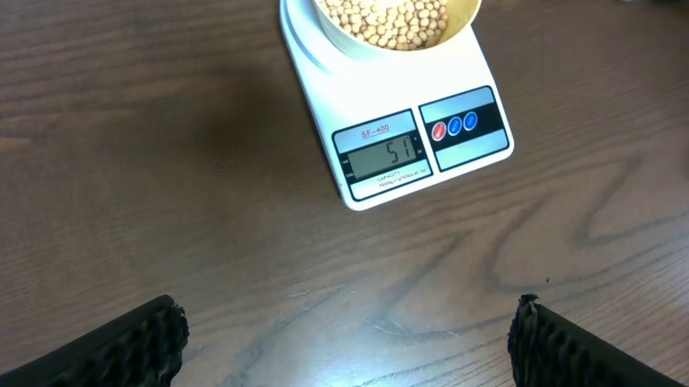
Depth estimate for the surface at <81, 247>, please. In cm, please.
The surface at <81, 247> sits about 25.6cm away.

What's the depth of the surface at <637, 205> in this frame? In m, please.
Depth: 0.322m.

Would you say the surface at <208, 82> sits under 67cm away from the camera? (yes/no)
yes

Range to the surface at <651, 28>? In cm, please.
The surface at <651, 28> sits about 35.6cm away.

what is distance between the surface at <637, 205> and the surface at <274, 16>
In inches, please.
Somewhere around 14.3in.

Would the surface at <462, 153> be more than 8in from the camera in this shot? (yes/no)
yes

